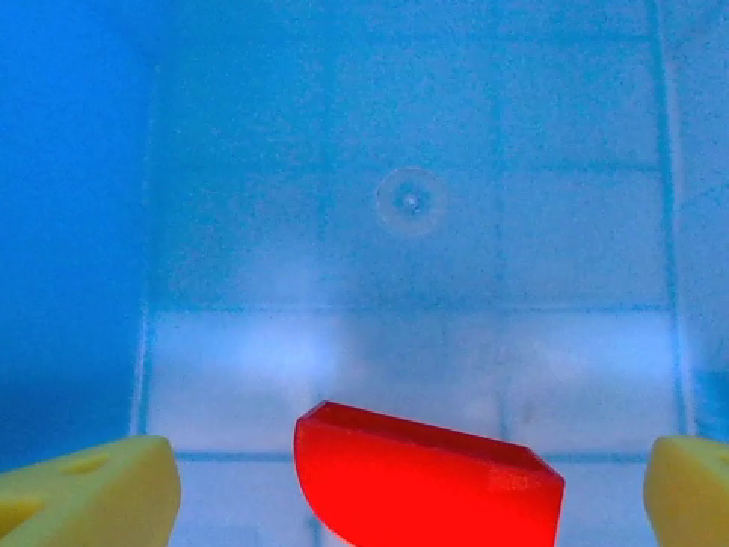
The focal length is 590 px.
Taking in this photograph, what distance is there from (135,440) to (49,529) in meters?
0.02

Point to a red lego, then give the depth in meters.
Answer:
[427,493], 0.113 meters

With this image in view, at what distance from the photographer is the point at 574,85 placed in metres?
0.16

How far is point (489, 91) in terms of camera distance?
15.7cm

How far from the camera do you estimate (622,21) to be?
6.06 inches

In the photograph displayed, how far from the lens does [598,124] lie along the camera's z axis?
0.16 meters

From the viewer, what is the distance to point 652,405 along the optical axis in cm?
16.0

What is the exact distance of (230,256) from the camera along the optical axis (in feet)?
0.54

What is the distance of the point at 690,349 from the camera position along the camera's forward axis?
0.15 metres

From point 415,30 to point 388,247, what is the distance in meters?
0.06

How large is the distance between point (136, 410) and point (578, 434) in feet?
0.41

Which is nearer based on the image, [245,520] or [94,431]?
[94,431]

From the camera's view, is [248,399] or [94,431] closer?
[94,431]

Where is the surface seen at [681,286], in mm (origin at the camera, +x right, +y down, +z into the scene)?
(86, 4, 155)

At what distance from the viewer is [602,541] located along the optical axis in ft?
0.54

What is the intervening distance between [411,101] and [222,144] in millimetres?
53

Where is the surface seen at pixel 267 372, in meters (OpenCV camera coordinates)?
(-0.027, 0.028, 0.169)
